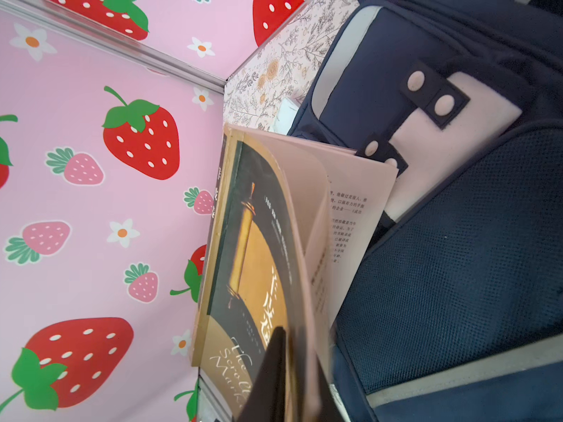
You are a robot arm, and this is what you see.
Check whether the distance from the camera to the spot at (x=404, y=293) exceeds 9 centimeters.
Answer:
Yes.
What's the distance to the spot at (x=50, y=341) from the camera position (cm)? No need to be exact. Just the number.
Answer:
50
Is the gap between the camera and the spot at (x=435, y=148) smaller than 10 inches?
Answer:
Yes.
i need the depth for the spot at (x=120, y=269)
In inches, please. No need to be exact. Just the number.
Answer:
22
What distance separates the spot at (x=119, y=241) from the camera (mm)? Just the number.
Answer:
569
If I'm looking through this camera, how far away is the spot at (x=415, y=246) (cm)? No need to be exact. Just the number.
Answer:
18
